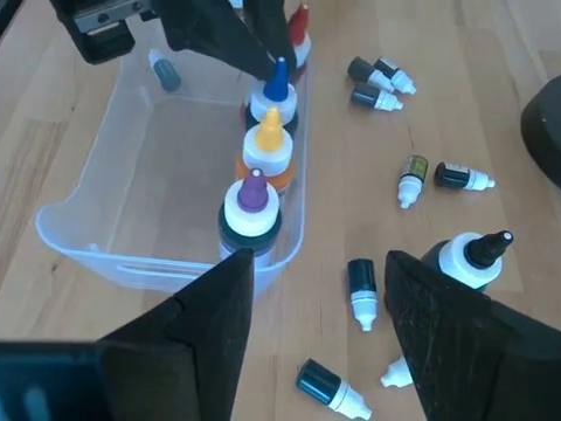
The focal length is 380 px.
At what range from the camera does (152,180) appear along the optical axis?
0.302 m

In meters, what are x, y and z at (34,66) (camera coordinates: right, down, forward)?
(-0.227, -0.133, 0.348)

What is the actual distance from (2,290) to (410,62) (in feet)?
1.359

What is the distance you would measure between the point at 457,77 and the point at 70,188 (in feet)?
1.261

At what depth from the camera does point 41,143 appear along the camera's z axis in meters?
0.309

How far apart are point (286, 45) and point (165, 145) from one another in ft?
0.503

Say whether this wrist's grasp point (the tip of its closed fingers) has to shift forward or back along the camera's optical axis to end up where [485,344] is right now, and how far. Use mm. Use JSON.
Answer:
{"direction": "back", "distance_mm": 49}

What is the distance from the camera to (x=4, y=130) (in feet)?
1.022

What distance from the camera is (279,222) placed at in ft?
0.678

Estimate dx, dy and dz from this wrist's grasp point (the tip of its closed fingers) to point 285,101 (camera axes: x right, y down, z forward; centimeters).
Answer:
(-0.8, -8.4, 11.7)

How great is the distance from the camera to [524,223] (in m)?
0.317

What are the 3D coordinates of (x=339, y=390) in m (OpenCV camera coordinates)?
(0.036, 0.108, 0.227)

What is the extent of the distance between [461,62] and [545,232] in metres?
0.204

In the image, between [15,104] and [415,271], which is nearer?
[415,271]

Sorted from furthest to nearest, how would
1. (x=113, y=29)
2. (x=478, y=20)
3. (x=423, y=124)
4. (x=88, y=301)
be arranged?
(x=478, y=20) > (x=423, y=124) > (x=88, y=301) > (x=113, y=29)

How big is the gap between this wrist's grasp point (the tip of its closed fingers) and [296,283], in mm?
168

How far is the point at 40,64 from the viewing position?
349 millimetres

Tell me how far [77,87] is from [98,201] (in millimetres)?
125

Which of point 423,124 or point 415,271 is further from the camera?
point 423,124

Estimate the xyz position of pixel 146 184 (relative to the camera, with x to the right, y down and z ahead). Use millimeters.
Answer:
(-106, -21, 301)

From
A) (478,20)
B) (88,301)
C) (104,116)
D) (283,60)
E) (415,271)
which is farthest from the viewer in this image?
(478,20)

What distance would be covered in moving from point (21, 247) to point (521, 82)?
49.2cm

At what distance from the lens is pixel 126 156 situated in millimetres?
311

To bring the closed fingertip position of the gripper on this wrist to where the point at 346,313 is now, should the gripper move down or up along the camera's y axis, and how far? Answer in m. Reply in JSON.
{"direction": "down", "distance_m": 0.054}

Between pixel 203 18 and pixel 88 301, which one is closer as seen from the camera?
pixel 203 18

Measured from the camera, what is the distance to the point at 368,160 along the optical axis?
1.091 ft

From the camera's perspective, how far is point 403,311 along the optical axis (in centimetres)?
9.1
